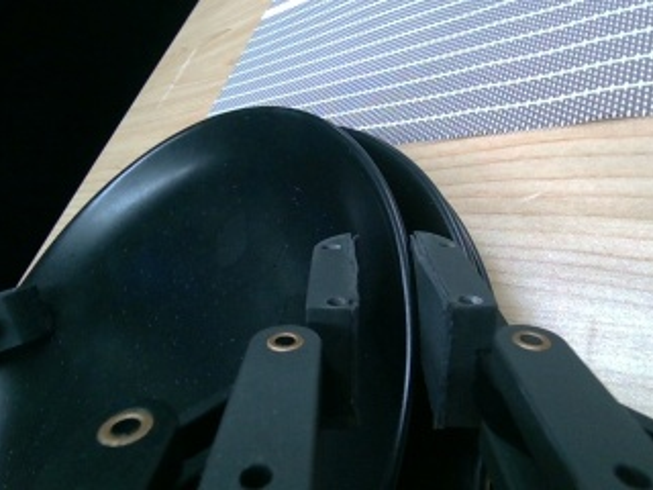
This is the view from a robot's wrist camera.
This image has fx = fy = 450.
Q1. Tell which is farther away: point column 556, row 395 or the plate at column 201, row 233.
A1. Ranking point column 556, row 395 and the plate at column 201, row 233 by depth, the farther comes out as the plate at column 201, row 233.

Q2. Tell which is farther away: point column 103, row 344 or point column 327, row 27.
A2. Ranking point column 103, row 344 and point column 327, row 27 by depth, the farther comes out as point column 327, row 27.

Q3. Tell which is farther away: point column 507, row 431 or point column 74, row 297.
A3. Ranking point column 507, row 431 and point column 74, row 297 by depth, the farther comes out as point column 74, row 297.

